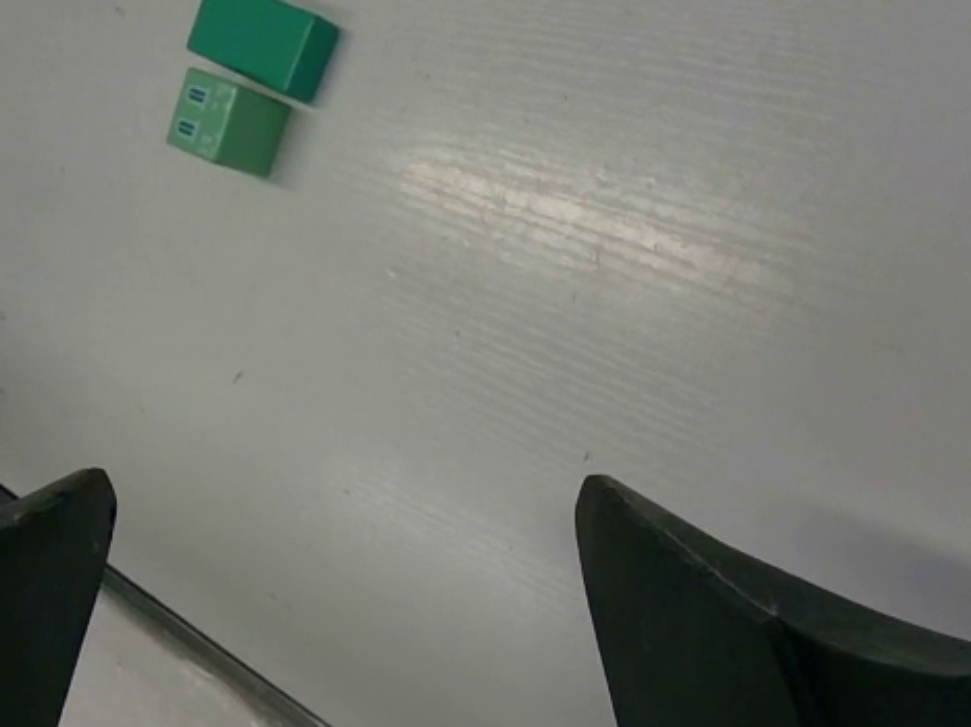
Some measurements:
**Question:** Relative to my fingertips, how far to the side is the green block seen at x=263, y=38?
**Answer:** Left 3.6 centimetres

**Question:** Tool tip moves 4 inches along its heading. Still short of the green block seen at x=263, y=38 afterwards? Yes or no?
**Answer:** Yes

